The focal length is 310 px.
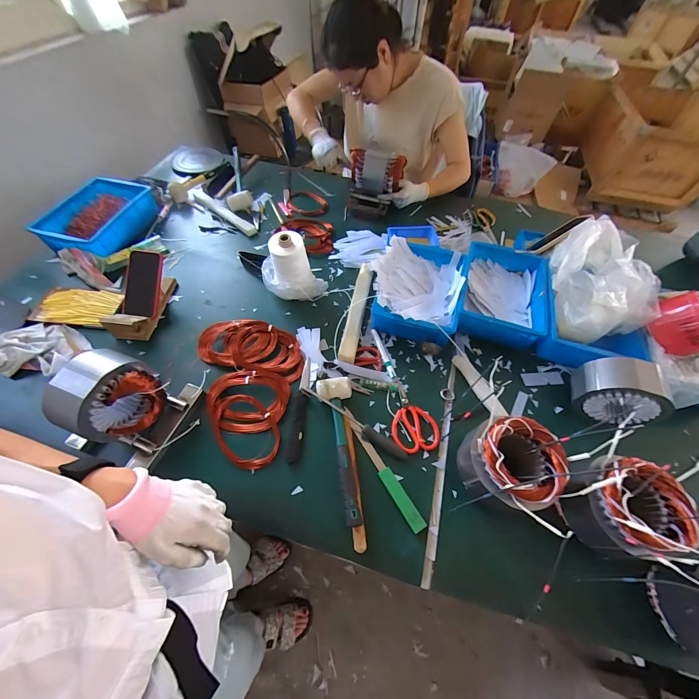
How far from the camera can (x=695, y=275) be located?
35.87 inches

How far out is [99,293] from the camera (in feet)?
2.547

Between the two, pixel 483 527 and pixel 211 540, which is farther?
pixel 483 527

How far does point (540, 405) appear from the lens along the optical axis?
680mm

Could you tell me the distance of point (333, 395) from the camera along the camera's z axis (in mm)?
645

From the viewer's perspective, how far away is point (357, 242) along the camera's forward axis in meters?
0.952

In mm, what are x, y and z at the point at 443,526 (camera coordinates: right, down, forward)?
(170, 319, 552)

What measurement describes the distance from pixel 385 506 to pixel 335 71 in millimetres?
1146

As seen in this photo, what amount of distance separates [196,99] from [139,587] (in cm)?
174.8

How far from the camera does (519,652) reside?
0.986m

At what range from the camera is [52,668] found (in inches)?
7.18

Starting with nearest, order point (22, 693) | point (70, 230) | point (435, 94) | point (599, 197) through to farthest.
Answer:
point (22, 693)
point (70, 230)
point (435, 94)
point (599, 197)

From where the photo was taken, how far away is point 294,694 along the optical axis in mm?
928

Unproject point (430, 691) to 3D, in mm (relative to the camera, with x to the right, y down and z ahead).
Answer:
(245, 1031, 920)

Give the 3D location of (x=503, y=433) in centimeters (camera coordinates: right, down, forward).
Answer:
(26.5, 14.5, 52.6)

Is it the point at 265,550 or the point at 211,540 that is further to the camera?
the point at 265,550

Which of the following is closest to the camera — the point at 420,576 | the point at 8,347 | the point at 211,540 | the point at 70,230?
the point at 211,540

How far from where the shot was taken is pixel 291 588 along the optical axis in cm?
105.9

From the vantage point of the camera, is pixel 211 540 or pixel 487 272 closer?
pixel 211 540

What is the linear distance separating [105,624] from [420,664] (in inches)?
44.46

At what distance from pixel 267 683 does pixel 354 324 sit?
1126 millimetres

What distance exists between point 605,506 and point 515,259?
61.1cm

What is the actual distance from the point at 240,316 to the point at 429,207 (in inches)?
30.32
